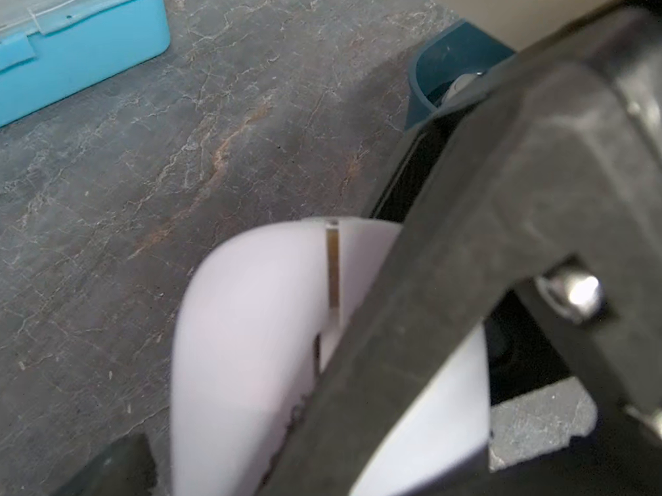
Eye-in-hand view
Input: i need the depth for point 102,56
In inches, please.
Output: 14.5
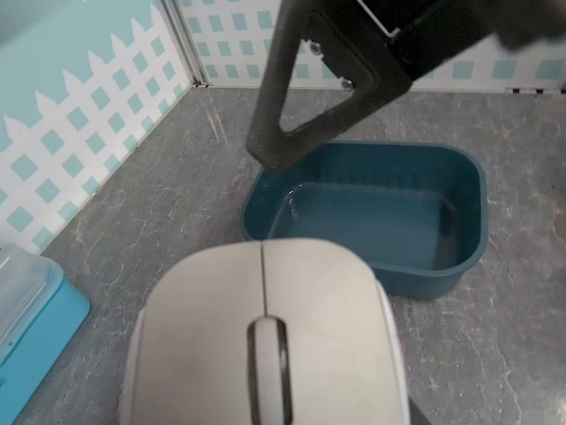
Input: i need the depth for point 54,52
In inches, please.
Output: 20.9
